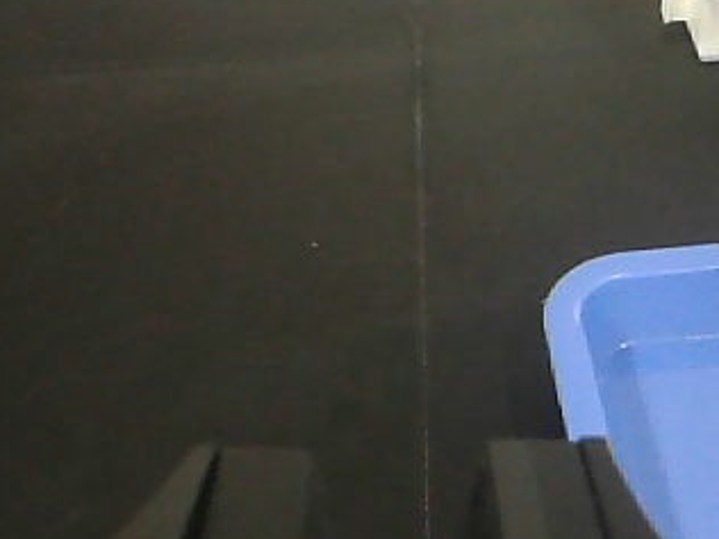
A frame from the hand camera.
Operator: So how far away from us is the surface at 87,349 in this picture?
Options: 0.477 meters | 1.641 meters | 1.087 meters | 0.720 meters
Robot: 0.477 meters
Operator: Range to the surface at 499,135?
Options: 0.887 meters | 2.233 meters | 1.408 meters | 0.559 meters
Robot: 0.559 meters
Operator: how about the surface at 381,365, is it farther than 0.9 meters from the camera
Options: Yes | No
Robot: No
